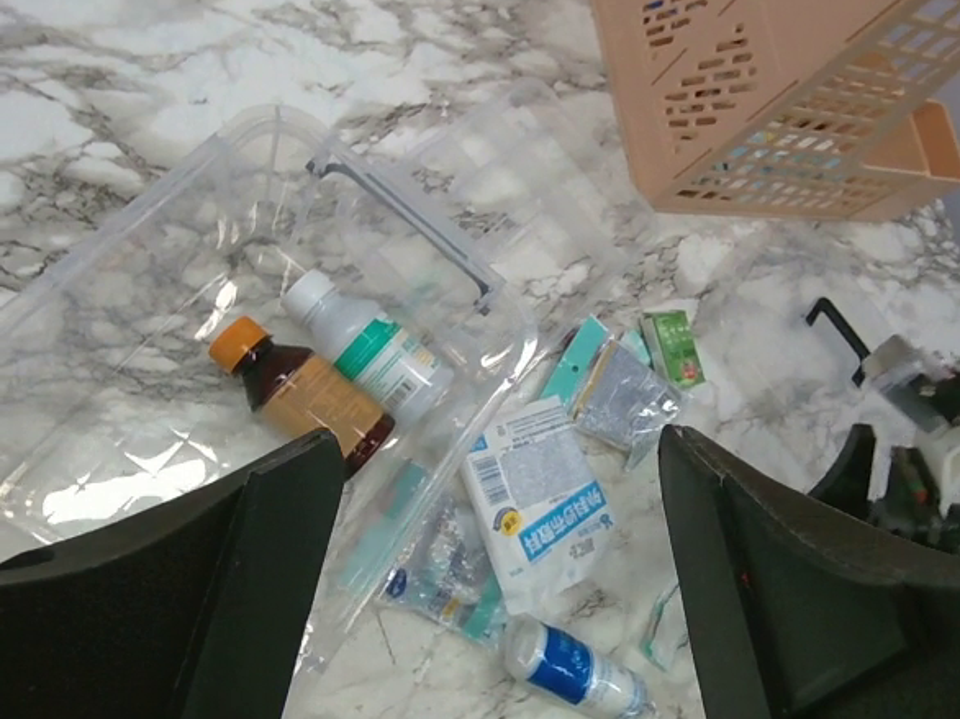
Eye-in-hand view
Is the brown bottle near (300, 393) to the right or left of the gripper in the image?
left
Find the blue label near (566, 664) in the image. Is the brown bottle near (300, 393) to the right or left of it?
left
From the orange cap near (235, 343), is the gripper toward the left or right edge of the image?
right
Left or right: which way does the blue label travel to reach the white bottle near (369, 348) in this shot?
left
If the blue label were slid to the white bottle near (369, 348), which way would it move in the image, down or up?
up
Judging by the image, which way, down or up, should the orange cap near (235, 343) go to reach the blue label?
down
